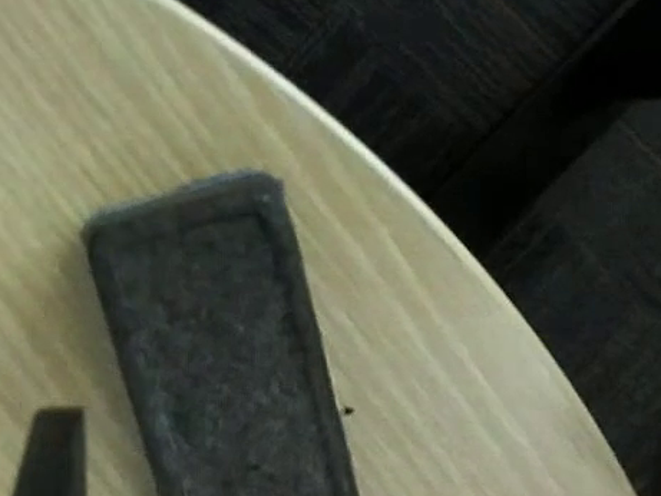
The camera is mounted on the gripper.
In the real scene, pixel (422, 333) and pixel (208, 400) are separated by 65 millimetres, point to point.
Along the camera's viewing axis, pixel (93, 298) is 269 millimetres out.
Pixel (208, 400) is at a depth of 248 millimetres.
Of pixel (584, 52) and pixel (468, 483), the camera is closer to pixel (468, 483).
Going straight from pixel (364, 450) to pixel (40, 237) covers 104 millimetres.
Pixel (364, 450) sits 286 millimetres from the camera.
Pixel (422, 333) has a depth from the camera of 284 millimetres.
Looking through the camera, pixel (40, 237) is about 264 millimetres away.
